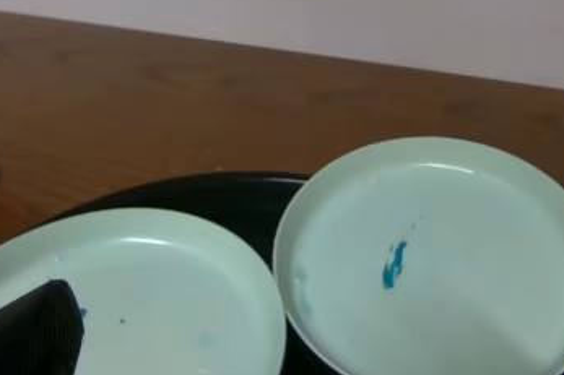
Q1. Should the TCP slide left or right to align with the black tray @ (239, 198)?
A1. left

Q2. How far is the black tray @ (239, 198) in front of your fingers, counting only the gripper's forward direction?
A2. ~24.2 cm

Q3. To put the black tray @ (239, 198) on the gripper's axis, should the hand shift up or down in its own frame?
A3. down

